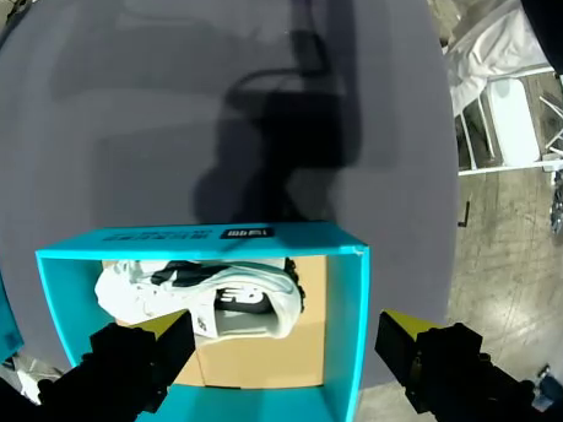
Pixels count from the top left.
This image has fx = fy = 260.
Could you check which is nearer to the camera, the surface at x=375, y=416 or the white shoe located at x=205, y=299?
I'd say the white shoe located at x=205, y=299.
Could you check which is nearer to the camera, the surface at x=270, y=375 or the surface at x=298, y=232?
I'd say the surface at x=298, y=232.
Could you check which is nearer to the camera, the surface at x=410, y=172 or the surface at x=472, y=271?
I'd say the surface at x=410, y=172.
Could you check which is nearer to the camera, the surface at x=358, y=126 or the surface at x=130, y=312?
I'd say the surface at x=130, y=312.
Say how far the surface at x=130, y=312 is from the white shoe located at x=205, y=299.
My estimate is 12.9cm.
